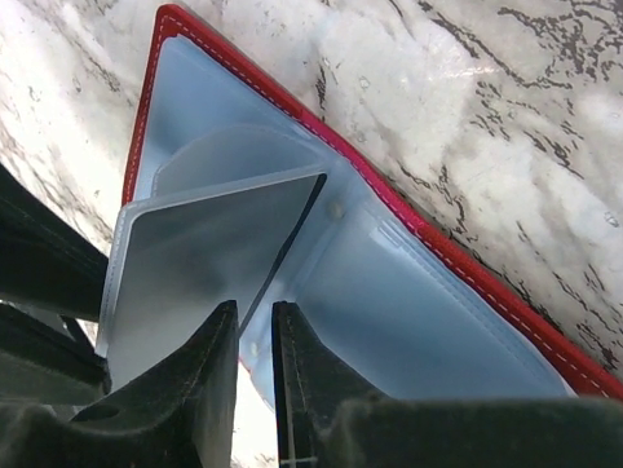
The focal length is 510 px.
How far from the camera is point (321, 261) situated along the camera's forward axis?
0.452 ft

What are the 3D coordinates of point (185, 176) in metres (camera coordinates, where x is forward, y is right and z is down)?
(0.128, -0.032, -0.015)

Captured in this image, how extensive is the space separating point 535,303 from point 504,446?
3.56 inches

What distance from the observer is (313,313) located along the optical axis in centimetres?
14.4

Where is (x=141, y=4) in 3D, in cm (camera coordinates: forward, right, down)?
(16.3, -5.6, -7.5)

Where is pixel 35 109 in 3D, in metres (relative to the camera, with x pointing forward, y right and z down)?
(0.238, -0.134, -0.061)

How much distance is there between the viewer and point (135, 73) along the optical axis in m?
0.178

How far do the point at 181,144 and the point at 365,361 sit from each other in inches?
3.36

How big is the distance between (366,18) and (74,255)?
87mm

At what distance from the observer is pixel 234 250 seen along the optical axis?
13.0cm

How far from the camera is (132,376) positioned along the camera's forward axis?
0.419 ft

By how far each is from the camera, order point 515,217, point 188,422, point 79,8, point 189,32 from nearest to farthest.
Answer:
1. point 188,422
2. point 515,217
3. point 189,32
4. point 79,8

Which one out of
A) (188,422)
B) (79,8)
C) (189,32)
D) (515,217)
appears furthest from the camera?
(79,8)

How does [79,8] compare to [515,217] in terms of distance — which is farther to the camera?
[79,8]

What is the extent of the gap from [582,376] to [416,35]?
80 millimetres

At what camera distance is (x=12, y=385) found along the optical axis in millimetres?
104

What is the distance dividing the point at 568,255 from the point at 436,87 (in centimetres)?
4.4

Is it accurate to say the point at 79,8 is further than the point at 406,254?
Yes

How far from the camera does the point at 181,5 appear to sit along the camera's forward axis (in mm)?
152

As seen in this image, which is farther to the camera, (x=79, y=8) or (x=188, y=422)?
(x=79, y=8)

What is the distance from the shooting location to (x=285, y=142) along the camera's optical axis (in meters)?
0.133

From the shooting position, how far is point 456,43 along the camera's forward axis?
0.106 meters
